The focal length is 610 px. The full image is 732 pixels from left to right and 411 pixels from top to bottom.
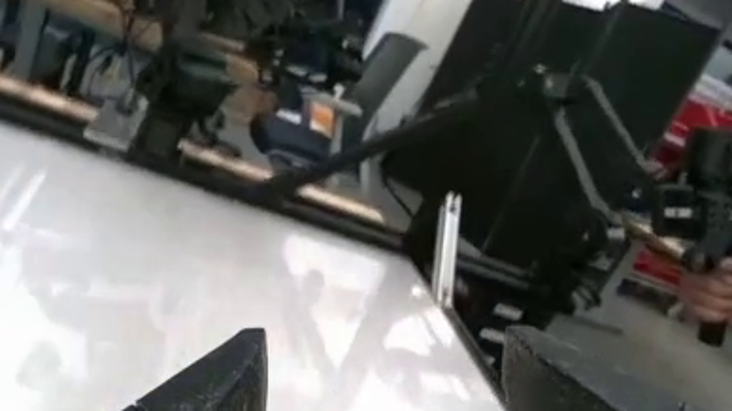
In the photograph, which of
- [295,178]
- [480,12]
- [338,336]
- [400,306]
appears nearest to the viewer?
[338,336]

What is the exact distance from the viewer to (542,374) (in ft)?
0.294

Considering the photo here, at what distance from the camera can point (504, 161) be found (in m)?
3.579

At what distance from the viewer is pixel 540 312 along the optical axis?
2.935ft

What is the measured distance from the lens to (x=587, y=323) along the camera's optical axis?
3.733 metres

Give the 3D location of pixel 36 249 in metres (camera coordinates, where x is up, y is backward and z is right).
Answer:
(-0.034, -0.455, -0.254)

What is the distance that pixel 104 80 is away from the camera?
2.654 metres

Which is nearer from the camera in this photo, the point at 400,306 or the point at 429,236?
the point at 400,306

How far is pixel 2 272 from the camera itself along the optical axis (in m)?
0.411

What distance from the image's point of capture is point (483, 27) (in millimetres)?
4088

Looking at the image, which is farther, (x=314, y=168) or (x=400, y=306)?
(x=314, y=168)

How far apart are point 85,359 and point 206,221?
0.962 feet

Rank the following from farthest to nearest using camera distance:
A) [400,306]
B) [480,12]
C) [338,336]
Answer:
[480,12]
[400,306]
[338,336]

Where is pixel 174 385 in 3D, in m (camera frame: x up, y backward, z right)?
(-0.024, -0.077, -0.025)

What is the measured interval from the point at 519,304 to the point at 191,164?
0.496 meters

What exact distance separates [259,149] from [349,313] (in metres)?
1.934

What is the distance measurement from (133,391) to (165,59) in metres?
0.431

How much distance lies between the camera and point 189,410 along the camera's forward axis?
0.229 ft

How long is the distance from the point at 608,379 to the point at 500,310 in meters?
0.824

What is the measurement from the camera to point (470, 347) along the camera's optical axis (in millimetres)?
653

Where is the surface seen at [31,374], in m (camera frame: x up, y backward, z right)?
(-0.098, -0.335, -0.194)

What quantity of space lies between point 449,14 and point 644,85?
1823mm
